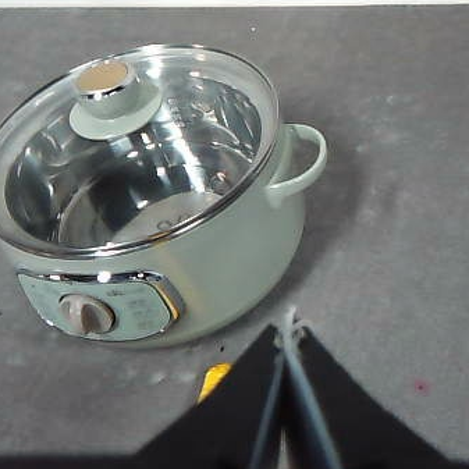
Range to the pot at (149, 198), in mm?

598 millimeters

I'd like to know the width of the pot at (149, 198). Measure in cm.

23.1 centimeters

